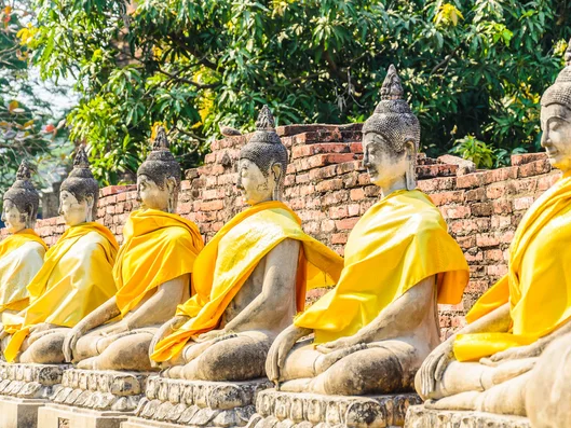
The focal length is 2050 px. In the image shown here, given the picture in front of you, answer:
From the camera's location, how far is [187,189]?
1737cm

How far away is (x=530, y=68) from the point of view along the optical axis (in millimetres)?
18374

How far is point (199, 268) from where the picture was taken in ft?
41.4

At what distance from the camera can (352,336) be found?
10.1 m

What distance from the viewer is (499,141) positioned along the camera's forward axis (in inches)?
749

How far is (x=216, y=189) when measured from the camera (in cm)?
1666

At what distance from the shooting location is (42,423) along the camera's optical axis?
553 inches

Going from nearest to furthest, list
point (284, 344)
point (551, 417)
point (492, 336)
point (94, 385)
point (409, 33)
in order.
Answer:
point (551, 417) < point (492, 336) < point (284, 344) < point (94, 385) < point (409, 33)

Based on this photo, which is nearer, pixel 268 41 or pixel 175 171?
pixel 175 171

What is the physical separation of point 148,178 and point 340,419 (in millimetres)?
4795

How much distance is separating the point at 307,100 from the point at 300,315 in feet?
28.6

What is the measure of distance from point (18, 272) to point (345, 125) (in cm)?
345

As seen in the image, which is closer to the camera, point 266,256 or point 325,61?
point 266,256

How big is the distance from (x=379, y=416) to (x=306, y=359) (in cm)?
96

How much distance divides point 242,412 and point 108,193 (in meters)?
8.58

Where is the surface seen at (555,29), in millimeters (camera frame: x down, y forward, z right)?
(-1781, 19755, 2604)

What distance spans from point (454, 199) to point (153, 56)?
30.6ft

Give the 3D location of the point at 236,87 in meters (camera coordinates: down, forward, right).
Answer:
(-1.20, 19.45, -0.46)

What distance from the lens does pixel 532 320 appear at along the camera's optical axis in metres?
8.64

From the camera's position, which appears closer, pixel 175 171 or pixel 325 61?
pixel 175 171

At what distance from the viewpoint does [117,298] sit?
1385cm

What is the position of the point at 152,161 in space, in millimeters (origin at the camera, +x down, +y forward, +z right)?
(-366, 14165, -918)

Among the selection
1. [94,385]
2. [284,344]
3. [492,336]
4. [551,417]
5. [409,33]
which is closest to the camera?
[551,417]
